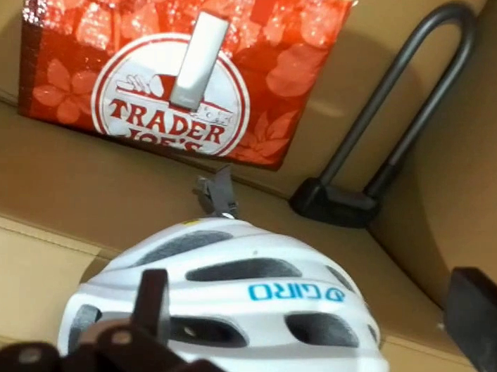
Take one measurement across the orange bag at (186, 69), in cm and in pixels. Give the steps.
Real span ≈ 29.2 cm
Endpoints: (21, 61), (316, 77)
Span in the image = sqrt((316 - 21)^2 + (77 - 61)^2) = 295 px
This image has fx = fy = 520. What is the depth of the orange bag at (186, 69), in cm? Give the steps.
Distance from the camera = focal length * real span / span in the image = 520 * 29.2 / 295 = 51.5 cm
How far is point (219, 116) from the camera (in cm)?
54.3
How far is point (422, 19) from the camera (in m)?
0.572
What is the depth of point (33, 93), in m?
0.512
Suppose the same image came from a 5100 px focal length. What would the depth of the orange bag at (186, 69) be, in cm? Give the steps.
Distance from the camera = focal length * real span / span in the image = 5100 * 29.2 / 295 = 504.8 cm
